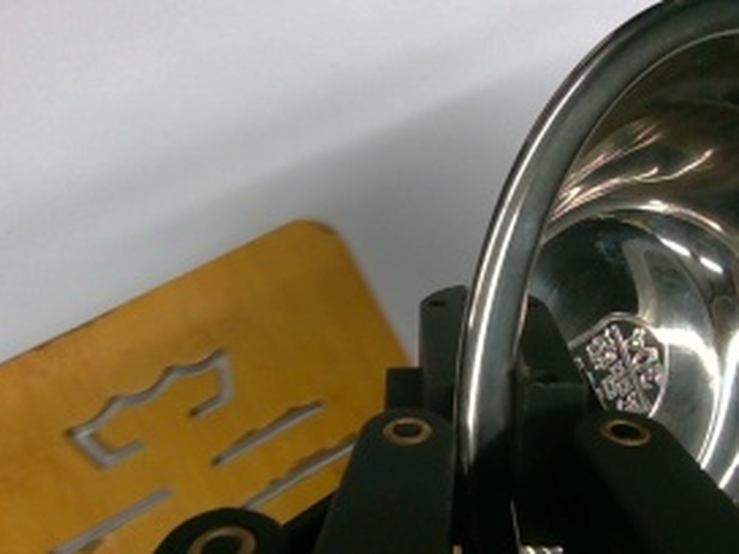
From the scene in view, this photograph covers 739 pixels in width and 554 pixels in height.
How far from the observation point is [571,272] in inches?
5.28

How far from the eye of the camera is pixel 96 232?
7.35 inches

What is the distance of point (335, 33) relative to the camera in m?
0.208

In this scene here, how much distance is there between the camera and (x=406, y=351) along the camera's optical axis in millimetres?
186

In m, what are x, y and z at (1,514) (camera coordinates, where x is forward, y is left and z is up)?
(0.163, 0.097, -0.063)

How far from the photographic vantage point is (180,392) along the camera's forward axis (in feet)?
0.570

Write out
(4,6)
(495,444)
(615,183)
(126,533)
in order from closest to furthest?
(495,444) → (615,183) → (126,533) → (4,6)

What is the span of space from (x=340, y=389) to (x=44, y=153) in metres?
0.115

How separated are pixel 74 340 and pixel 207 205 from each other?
0.055 metres

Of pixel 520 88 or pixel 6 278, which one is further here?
pixel 520 88

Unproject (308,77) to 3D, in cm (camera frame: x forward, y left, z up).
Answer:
(20.4, 2.0, 6.7)

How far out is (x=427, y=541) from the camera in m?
0.053

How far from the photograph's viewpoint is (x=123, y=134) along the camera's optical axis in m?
0.194

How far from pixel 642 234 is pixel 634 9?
0.129 m

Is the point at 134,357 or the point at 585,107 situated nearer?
the point at 585,107

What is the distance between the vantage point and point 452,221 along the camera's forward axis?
197 millimetres

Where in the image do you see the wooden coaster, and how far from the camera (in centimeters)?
(123,430), 17.0 centimeters

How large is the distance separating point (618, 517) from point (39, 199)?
0.186 m
